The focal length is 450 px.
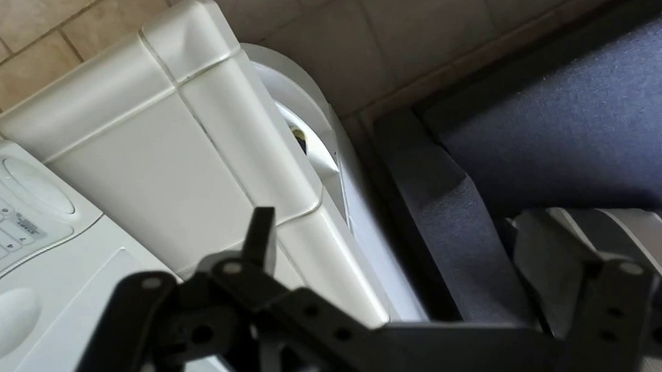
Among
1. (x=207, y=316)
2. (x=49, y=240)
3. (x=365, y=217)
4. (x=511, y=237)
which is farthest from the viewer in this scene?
(x=511, y=237)

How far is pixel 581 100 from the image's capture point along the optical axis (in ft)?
2.983

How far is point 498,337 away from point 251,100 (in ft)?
1.044

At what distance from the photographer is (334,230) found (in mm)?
434

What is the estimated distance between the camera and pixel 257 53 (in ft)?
3.490

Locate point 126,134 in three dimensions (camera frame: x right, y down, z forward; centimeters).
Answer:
(-17.9, -4.5, 38.5)

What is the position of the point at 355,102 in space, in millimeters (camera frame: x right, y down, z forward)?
(72, -247, 1330)

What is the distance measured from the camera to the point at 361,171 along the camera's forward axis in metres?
1.204

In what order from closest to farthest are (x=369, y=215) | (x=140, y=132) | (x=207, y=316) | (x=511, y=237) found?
(x=207, y=316), (x=140, y=132), (x=369, y=215), (x=511, y=237)

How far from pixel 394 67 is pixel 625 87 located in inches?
22.62

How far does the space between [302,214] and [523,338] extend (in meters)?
0.330

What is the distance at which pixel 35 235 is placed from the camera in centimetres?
31.9

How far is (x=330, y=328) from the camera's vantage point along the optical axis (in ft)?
0.285

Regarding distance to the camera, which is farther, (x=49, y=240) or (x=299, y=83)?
(x=299, y=83)

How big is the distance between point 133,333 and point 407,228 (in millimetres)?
1085

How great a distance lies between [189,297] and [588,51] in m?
0.991

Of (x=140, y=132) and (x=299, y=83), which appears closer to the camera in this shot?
(x=140, y=132)

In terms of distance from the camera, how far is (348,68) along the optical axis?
129.1 centimetres

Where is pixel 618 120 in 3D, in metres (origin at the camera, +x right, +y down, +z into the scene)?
(0.575, -0.132, 0.928)

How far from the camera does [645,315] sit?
0.307 feet

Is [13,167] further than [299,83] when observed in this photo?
No

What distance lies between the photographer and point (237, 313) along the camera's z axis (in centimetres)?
10.5

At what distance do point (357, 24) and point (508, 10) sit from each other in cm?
41.6
